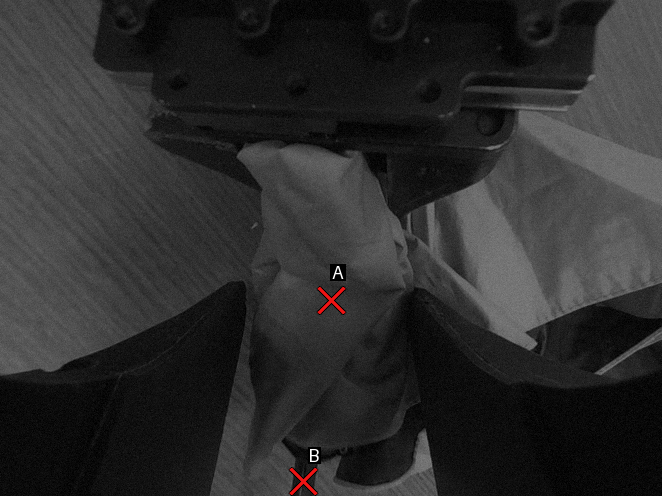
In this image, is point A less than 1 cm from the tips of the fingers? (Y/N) N
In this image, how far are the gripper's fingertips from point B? Something like 7.3 cm.
